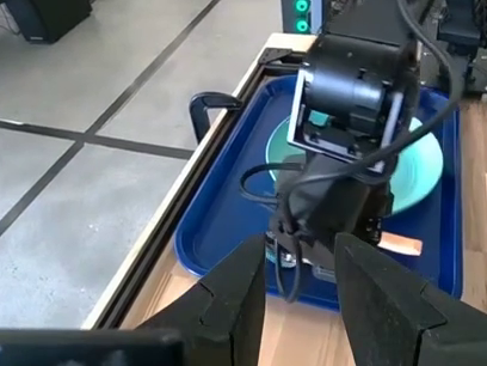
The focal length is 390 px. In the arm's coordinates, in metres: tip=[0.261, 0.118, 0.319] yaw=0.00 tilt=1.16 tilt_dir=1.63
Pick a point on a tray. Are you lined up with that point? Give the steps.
Tray: pixel (210, 235)
Going straight down, the gripper lands: below the picture
Gap right in the picture ~ -0.133 m
Gap up in the picture ~ 0.272 m
Picture right, in the arm's axes = (cos(yaw), sin(yaw)) = (cos(0.00), sin(0.00)) = (1.000, 0.000)
Picture up, in the arm's axes = (-sin(yaw), cos(yaw)) = (0.000, 1.000)
Move = gap right * picture right + gap up * picture up = -0.133 * (1.000, 0.000) + 0.272 * (0.000, 1.000) = (-0.133, 0.272) m
Target = tip + move = (0.261, 0.118) + (-0.133, 0.272) = (0.128, 0.390) m
Distance to move = sqrt((-0.133)**2 + 0.272**2) = 0.303 m
Lined up (within 0.02 m)? 0.303 >= 0.02, so no
